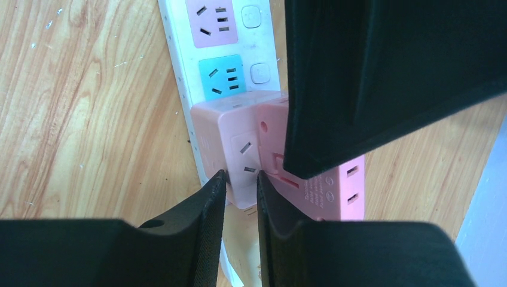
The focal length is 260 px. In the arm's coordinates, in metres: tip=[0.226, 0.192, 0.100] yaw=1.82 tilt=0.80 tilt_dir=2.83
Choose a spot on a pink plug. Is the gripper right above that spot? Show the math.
Pink plug: at (326, 197)
Where the gripper would land: (240, 175)
Offset right in the picture ~ 0.016 m
Offset up in the picture ~ 0.004 m
Picture right, in the arm's axes = (cos(yaw), sin(yaw)) = (cos(1.82), sin(1.82)) = (-0.247, 0.969)
Picture up, in the arm's axes = (-sin(yaw), cos(yaw)) = (-0.969, -0.247)
Move = offset right * picture right + offset up * picture up = 0.016 * (-0.247, 0.969) + 0.004 * (-0.969, -0.247) = (-0.008, 0.015) m
Goal = tip + move = (0.226, 0.192) + (-0.008, 0.015) = (0.218, 0.207) m
Length of the move = sqrt((-0.008)**2 + 0.015**2) = 0.017 m
Lined up (within 0.02 m)? 0.017 < 0.02, so yes
